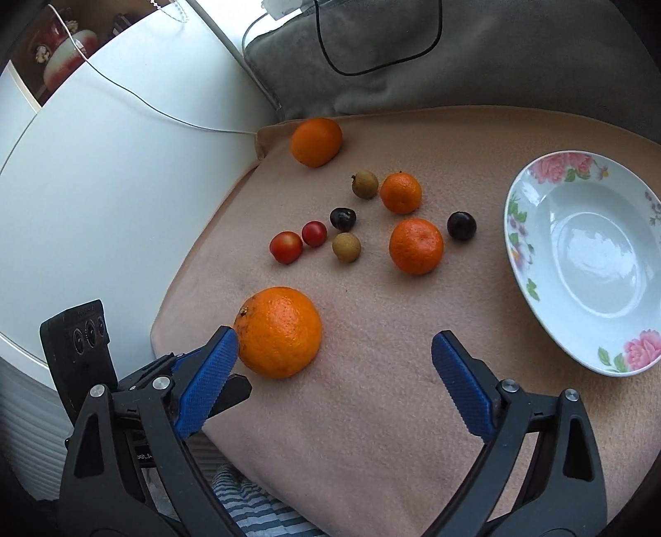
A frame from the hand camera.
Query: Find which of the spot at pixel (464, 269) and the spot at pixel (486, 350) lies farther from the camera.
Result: the spot at pixel (464, 269)
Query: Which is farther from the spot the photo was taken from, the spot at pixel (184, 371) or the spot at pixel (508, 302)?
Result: the spot at pixel (508, 302)
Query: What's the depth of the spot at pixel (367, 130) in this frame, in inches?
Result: 12.8 in
